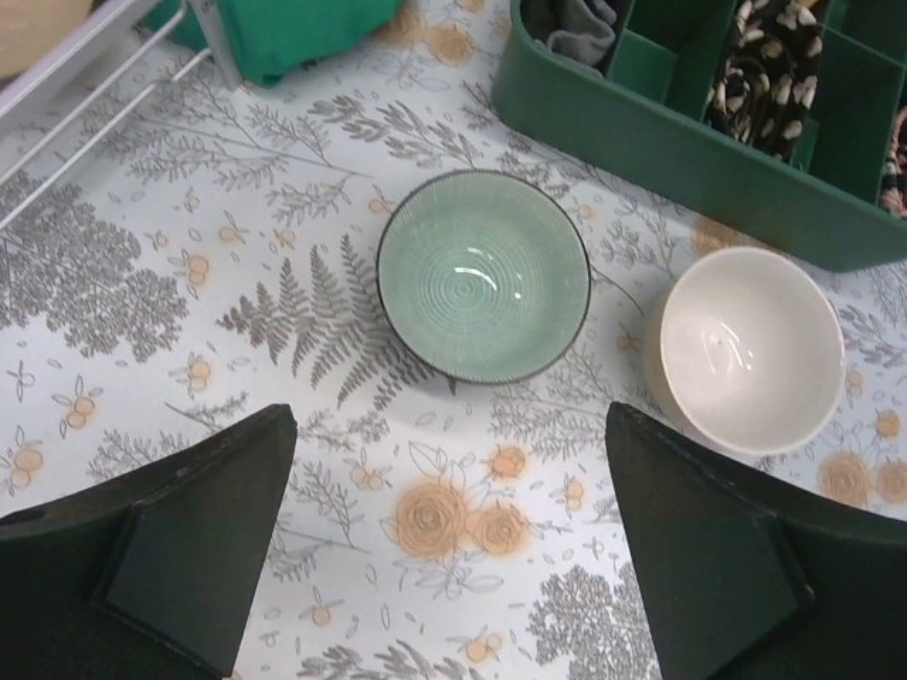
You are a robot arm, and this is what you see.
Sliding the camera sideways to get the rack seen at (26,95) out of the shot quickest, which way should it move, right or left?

right

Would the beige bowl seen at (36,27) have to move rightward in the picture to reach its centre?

yes

